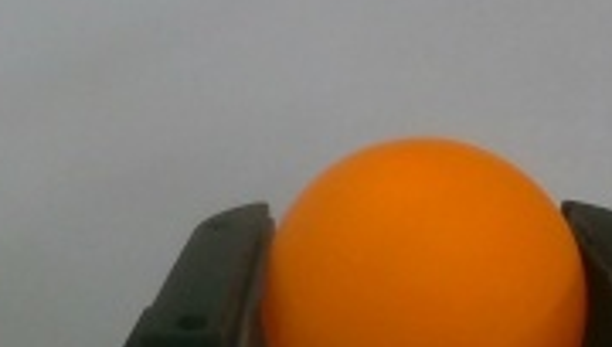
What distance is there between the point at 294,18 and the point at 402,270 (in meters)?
0.210

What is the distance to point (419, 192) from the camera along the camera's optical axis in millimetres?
70

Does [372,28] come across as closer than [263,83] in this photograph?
No

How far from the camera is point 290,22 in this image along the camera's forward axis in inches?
10.45

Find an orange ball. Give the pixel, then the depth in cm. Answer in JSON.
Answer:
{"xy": [419, 301], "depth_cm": 6.7}

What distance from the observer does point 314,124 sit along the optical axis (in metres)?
0.243

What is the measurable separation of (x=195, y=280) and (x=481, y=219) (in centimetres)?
3.3

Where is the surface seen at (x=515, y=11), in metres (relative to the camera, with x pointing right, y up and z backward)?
(0.081, 0.062, -0.287)

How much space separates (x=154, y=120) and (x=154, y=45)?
3.1 centimetres

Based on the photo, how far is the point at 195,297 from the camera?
7.9cm

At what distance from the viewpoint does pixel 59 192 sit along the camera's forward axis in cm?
21.6

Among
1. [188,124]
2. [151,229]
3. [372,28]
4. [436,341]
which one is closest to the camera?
[436,341]

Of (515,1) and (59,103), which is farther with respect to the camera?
(515,1)

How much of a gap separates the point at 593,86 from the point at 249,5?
5.09 inches

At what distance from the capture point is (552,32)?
0.932 feet

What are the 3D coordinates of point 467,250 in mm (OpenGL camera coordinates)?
(15, -7, -66)

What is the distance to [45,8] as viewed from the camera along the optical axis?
252 mm

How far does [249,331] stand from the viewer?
82 millimetres
